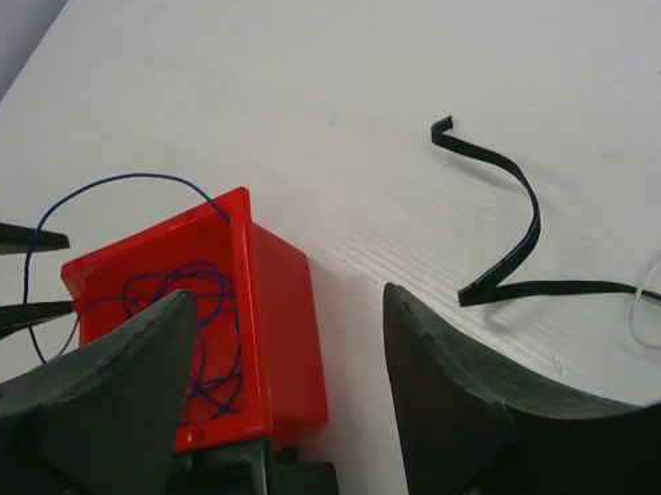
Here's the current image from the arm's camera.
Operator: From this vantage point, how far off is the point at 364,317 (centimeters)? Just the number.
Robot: 29.6
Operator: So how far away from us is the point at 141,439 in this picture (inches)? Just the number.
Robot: 3.9
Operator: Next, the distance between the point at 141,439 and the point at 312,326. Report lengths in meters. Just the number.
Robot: 0.201
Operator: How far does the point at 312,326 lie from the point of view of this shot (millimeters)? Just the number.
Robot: 300
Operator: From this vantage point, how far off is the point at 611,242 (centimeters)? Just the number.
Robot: 24.9
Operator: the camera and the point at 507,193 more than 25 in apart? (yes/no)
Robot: No
